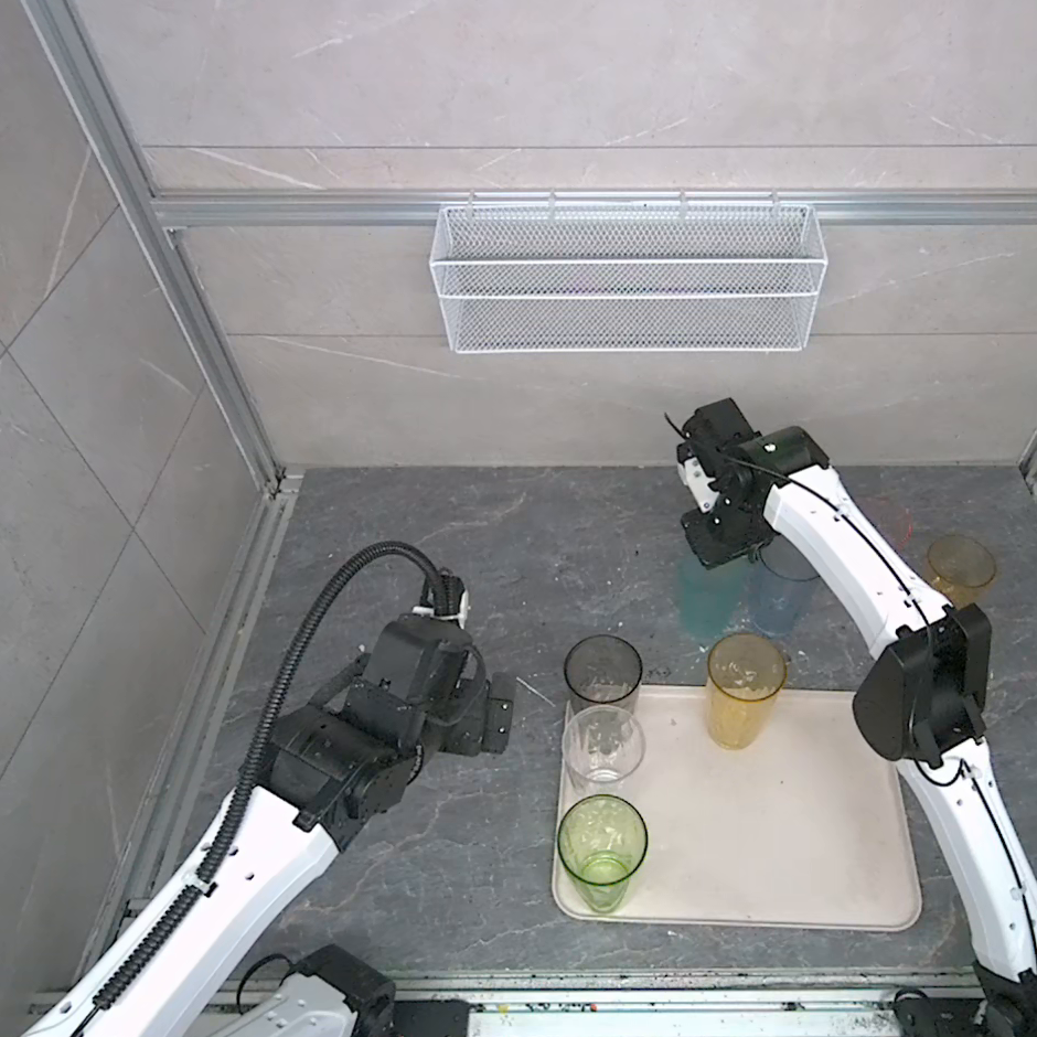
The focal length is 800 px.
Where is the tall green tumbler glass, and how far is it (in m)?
(602, 851), 0.846 m
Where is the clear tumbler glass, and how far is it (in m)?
(605, 744), 0.870 m
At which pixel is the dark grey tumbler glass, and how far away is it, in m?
(599, 671), 0.858 m
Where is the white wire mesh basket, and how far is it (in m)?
(608, 295), 0.958 m
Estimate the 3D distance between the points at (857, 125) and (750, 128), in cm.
11.8
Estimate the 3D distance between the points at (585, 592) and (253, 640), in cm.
43.5
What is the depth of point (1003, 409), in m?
1.20
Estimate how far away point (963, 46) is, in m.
0.83
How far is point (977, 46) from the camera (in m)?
0.82
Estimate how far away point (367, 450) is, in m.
1.25
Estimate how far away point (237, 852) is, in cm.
46.1
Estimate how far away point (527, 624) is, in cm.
105.9
